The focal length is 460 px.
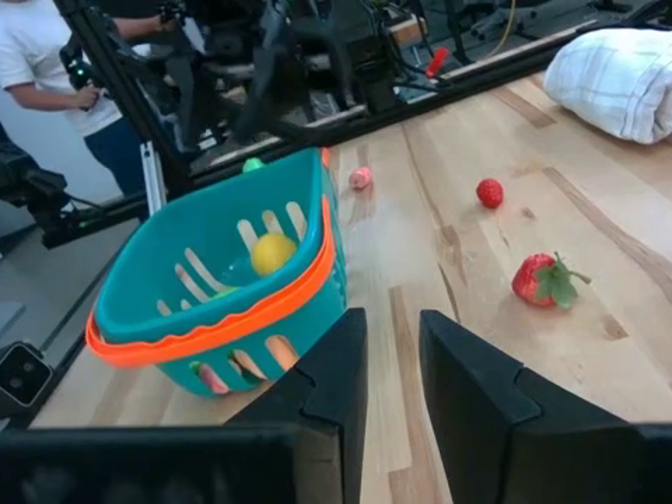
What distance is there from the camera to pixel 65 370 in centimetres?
45.0

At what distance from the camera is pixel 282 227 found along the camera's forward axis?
1.551 feet

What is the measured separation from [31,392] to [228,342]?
0.247 m

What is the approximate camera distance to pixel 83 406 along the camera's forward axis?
39.1 cm

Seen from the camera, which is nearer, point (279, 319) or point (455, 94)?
point (279, 319)

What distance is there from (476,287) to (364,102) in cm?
48.1

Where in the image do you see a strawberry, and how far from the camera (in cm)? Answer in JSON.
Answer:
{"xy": [546, 280], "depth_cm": 27.5}

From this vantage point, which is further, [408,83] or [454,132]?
[408,83]

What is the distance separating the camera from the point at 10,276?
3630 mm

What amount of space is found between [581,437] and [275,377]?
281mm

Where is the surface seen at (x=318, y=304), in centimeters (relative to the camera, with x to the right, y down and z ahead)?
(-1.0, 3.3, 28.6)

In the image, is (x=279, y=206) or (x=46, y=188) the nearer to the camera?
(x=279, y=206)

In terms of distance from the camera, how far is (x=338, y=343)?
84 millimetres

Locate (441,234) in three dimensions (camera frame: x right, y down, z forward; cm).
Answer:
(9.5, -1.6, 40.5)

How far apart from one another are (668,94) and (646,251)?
0.519ft

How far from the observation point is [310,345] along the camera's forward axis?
0.299 meters

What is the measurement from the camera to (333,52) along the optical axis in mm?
362

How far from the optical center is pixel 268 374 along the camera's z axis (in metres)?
0.308
